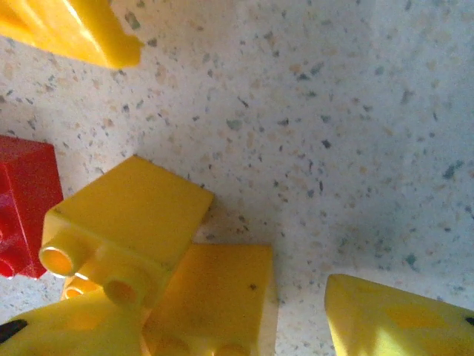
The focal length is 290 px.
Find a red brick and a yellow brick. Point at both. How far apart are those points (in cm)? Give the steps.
Red brick: at (26, 200), depth ≈ 9.7 cm
Yellow brick: at (215, 297), depth ≈ 8.4 cm
Difference across the image ≈ 7.0 cm
Depth difference = 9.7 - 8.4 = 1.3 cm
Total distance = √(difference across the image² + depth difference²) = √(7.0² + 1.3²) = 7.1 cm
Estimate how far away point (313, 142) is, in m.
0.084
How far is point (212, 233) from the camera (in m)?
0.106
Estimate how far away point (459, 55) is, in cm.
6.8
